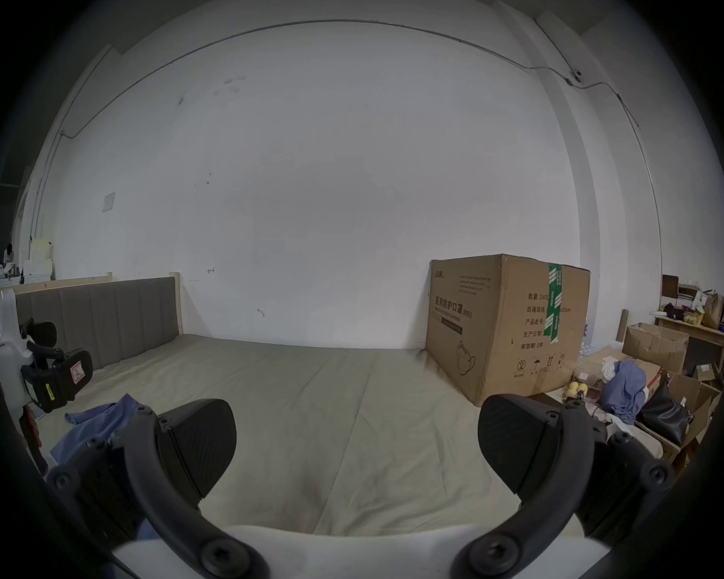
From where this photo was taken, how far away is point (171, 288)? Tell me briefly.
Maybe 100.8 centimeters.
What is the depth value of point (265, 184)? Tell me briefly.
Looks like 108.6 centimeters.
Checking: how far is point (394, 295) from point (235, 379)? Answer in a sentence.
That's roughly 86.8 centimeters.
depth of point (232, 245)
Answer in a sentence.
That's 110.6 centimeters.
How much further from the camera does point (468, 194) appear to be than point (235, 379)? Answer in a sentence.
It's 45.8 centimeters deeper.
